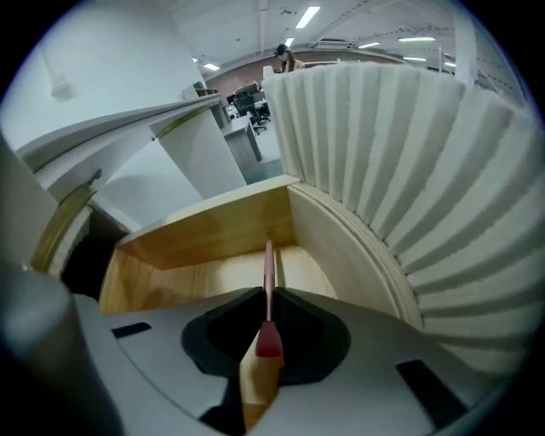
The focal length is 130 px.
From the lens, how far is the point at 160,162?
2.121ft

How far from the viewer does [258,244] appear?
0.148m

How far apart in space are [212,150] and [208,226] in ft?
1.886

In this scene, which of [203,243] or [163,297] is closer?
[203,243]

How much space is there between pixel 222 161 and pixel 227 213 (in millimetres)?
609

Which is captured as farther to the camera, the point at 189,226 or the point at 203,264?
the point at 203,264

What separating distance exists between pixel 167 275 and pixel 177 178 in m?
0.891

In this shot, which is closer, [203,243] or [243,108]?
[203,243]

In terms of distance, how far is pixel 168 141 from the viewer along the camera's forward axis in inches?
15.83

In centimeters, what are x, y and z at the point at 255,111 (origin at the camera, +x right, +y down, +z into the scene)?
(-32.9, -285.2, 261.2)

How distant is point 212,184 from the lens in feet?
2.032

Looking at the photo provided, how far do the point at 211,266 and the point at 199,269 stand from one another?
0.076 ft

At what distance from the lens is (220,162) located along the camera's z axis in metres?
0.584

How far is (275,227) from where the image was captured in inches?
5.02

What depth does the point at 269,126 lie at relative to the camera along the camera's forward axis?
3.129m

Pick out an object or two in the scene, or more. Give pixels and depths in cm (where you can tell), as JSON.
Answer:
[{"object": "thin pink stick", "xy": [268, 263]}, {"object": "open wooden drawer", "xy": [213, 230], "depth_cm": 12.1}]

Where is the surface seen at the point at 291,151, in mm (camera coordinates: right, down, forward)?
(15, -49, 79)

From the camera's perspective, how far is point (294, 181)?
91 mm
